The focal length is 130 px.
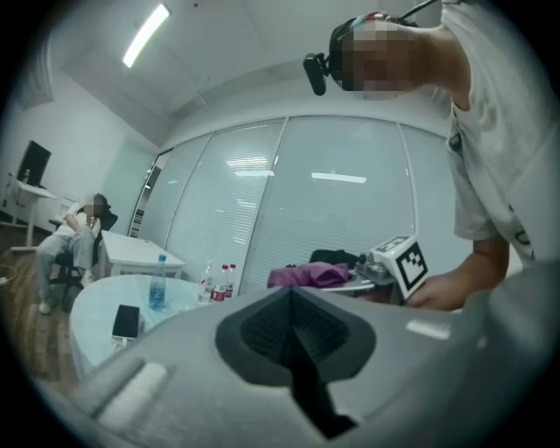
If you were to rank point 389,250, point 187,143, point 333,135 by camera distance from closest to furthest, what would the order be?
1. point 389,250
2. point 333,135
3. point 187,143

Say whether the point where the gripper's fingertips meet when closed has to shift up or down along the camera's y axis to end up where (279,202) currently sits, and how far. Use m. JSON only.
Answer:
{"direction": "up", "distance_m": 0.199}

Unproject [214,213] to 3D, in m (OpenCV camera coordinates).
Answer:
(-0.619, -0.083, 1.111)

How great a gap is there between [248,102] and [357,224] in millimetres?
2158

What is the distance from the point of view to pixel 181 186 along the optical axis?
4.581ft

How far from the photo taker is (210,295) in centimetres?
60.4

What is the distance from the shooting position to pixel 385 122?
2.957 feet

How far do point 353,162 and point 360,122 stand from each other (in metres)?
0.53

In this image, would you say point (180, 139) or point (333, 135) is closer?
point (333, 135)

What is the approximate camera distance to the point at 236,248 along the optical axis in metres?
0.95

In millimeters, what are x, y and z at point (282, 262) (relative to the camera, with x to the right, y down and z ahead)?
(-8, 269, 846)

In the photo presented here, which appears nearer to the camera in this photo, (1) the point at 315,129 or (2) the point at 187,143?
(1) the point at 315,129

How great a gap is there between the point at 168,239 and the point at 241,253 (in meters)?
1.04

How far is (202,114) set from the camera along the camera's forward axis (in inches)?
74.76

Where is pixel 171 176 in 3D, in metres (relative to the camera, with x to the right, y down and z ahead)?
(-1.691, -0.693, 1.576)

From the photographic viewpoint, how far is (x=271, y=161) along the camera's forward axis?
109.0 cm

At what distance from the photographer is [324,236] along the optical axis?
0.82 metres

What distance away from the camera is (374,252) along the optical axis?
0.643 feet

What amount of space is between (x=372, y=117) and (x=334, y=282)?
1547mm

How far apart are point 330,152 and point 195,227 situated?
1387 mm

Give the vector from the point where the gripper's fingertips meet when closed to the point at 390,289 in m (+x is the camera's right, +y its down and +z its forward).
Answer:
(0.130, 0.033, 0.022)

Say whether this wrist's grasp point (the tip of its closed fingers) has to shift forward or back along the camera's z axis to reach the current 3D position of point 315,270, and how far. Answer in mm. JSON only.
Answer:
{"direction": "forward", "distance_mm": 71}

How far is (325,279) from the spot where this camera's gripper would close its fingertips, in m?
0.09

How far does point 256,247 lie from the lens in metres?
0.92

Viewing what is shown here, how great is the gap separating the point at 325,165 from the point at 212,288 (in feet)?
3.64

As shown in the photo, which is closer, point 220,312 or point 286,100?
point 220,312

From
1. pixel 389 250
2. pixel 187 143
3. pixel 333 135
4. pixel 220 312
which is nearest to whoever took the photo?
pixel 220 312
